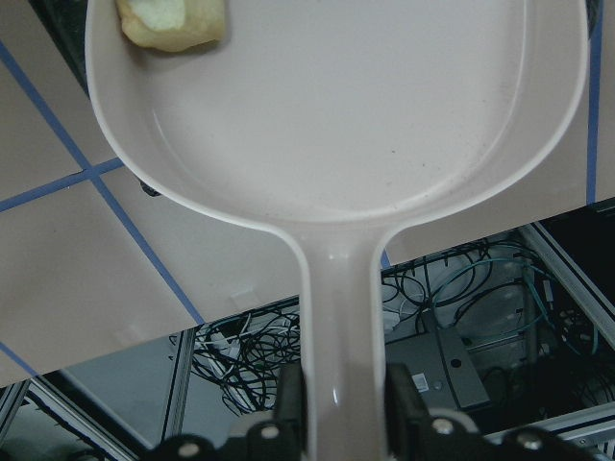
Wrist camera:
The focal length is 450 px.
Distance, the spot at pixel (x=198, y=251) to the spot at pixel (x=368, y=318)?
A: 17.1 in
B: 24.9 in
A

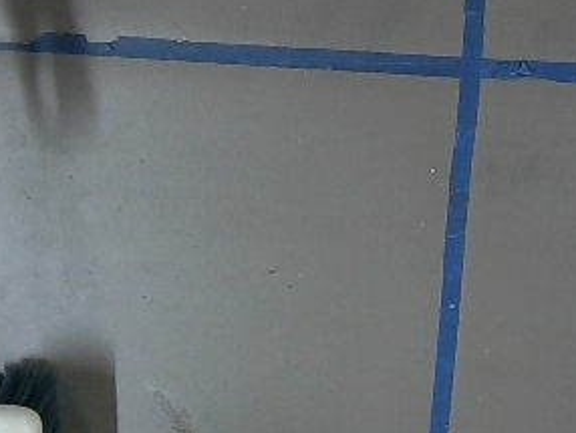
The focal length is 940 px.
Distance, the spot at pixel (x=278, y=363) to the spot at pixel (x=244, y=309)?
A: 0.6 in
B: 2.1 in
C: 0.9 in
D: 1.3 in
D

